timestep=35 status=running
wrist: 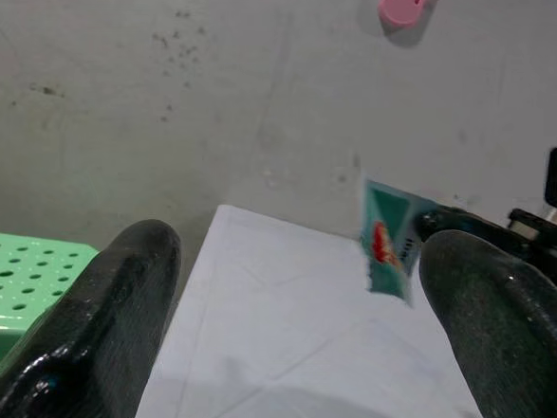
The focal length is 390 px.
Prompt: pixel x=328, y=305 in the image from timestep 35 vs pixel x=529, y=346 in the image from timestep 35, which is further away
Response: Pixel x=328, y=305 in the image from timestep 35

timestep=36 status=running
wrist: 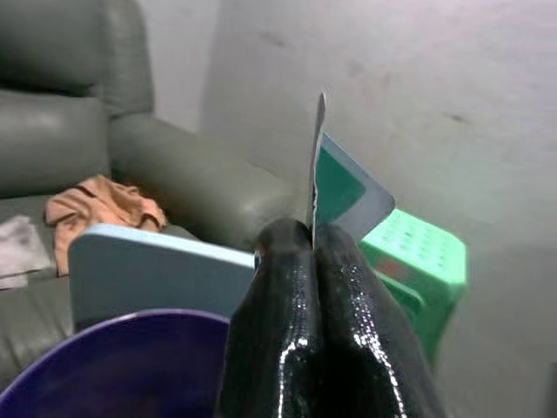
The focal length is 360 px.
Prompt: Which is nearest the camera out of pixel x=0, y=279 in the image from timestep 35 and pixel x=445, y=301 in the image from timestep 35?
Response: Pixel x=445, y=301 in the image from timestep 35

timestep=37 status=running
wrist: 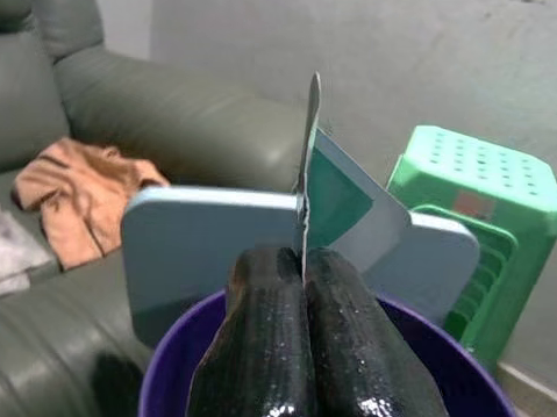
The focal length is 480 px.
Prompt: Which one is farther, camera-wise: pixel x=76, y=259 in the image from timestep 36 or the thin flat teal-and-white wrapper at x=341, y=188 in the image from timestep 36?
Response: Pixel x=76, y=259 in the image from timestep 36

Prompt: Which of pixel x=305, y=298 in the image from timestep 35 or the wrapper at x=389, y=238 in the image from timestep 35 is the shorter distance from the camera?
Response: The wrapper at x=389, y=238 in the image from timestep 35

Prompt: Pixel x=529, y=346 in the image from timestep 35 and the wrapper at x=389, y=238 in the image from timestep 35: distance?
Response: 17.3 centimetres

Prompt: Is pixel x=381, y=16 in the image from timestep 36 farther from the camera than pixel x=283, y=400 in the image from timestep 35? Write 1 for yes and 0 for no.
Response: 1

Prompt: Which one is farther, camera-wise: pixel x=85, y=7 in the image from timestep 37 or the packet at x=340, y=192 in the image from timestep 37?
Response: Pixel x=85, y=7 in the image from timestep 37

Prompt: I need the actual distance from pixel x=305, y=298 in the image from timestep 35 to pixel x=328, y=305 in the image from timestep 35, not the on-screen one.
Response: 3.2 centimetres

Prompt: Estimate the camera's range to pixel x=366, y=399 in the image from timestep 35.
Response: 34.9 centimetres

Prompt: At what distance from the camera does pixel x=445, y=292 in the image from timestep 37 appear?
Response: 50.7 centimetres

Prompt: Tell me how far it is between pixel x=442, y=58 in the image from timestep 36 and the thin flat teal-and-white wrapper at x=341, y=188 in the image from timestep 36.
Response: 92.3 centimetres

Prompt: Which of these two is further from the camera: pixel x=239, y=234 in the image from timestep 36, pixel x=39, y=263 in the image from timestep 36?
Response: Pixel x=239, y=234 in the image from timestep 36

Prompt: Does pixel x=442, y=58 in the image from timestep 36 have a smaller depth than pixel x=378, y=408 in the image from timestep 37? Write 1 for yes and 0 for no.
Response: 0

